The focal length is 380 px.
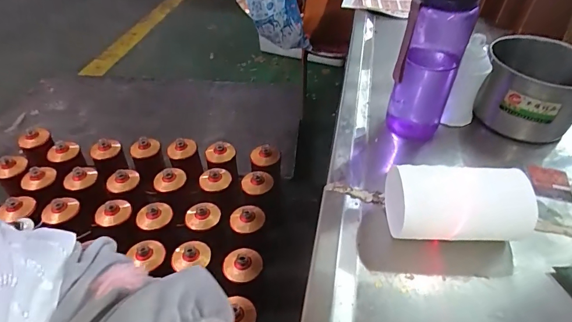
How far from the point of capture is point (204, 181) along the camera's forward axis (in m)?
1.06

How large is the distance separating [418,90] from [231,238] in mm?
746

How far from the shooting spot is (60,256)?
0.25 m

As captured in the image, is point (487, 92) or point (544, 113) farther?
point (487, 92)

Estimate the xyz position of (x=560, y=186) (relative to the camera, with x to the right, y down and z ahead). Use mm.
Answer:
(330, 30, 461)

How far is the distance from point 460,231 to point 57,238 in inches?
13.44

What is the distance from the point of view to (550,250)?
382 mm

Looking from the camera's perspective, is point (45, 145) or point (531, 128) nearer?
point (531, 128)

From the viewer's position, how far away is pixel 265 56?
2.06 m

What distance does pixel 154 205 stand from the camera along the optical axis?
37.97 inches

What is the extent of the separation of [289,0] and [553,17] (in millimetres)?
716

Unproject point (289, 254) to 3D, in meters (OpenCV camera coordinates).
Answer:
(0.009, 0.260, 1.068)

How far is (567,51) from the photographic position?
0.51 m

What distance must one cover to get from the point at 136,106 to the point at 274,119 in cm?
57.4

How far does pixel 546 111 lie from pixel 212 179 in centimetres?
78.1

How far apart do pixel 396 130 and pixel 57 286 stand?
1.427ft

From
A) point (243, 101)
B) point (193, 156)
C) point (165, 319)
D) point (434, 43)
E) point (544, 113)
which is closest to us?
point (165, 319)

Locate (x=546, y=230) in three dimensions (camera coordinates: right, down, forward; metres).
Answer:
(0.279, 0.074, 0.411)

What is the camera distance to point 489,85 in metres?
0.53

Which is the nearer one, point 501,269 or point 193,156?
point 501,269

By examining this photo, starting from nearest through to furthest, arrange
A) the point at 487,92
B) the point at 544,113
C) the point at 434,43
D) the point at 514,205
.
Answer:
the point at 514,205 < the point at 434,43 < the point at 544,113 < the point at 487,92

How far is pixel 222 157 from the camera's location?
1.13 meters

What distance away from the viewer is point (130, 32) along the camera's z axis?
216.6 cm
